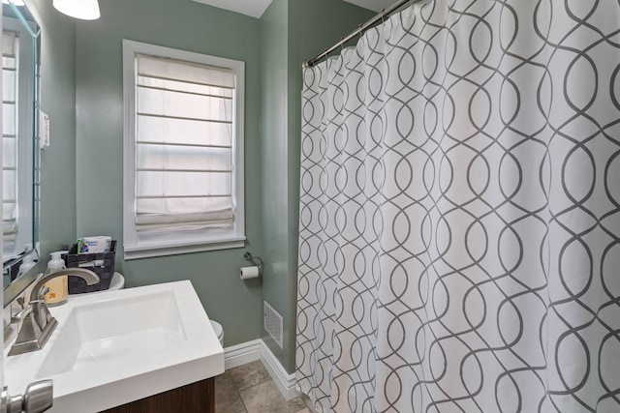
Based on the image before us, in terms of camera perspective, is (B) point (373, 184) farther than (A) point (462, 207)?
Yes

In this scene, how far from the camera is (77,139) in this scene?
5.54 ft

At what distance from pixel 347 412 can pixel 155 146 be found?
1903mm

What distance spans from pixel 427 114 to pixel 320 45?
114 cm

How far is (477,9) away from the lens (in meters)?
0.88

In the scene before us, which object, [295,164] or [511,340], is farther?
[295,164]

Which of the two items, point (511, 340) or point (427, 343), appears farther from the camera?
point (427, 343)

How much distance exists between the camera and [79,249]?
1547 millimetres

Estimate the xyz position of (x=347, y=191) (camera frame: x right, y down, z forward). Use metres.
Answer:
(0.18, -0.07, 1.42)

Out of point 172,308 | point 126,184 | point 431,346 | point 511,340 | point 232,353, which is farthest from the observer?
point 232,353

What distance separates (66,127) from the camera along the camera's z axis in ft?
5.07

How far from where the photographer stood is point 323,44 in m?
1.87

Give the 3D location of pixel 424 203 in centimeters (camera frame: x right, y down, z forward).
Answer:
(42, -1, 107)

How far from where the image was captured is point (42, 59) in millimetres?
1213

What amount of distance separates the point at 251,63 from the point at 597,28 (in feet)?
6.45

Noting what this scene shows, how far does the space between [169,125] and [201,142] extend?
0.72 ft

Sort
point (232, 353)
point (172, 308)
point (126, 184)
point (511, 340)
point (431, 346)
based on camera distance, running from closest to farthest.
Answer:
point (511, 340) → point (431, 346) → point (172, 308) → point (126, 184) → point (232, 353)

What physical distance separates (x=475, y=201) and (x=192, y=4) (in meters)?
2.15

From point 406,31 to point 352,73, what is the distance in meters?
0.33

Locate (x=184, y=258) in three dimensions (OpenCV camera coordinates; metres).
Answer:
(-0.86, 0.36, 2.00)

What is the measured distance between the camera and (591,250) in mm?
656

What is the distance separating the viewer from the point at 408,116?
1.11 meters

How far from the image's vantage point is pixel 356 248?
1.39 metres
